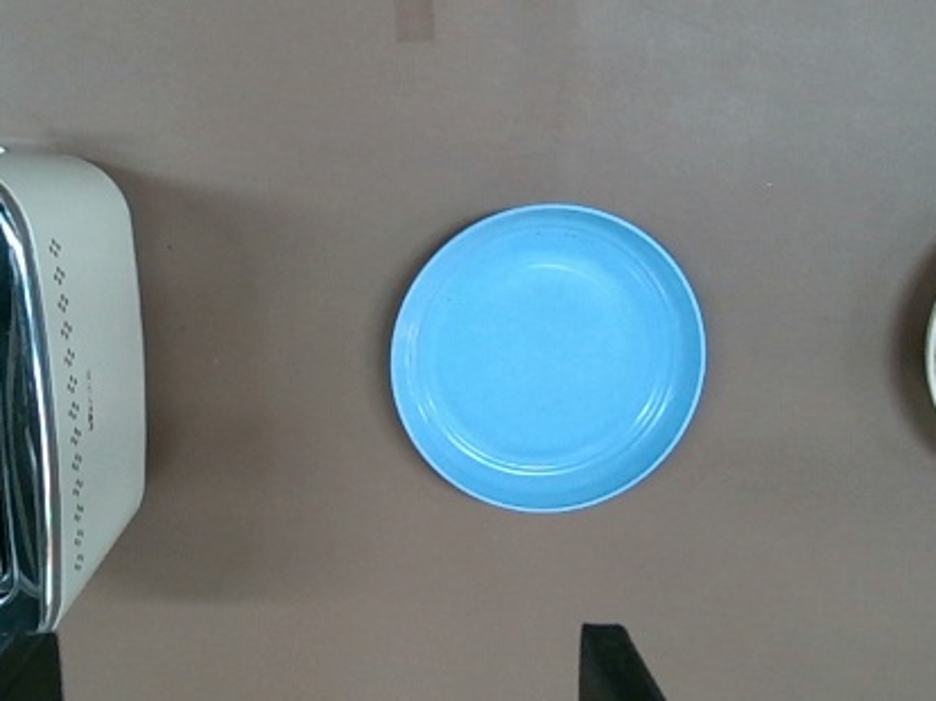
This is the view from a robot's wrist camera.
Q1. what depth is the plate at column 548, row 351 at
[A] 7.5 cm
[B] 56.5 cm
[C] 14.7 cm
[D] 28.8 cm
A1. B

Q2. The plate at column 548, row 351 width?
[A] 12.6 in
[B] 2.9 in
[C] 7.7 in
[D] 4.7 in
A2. C

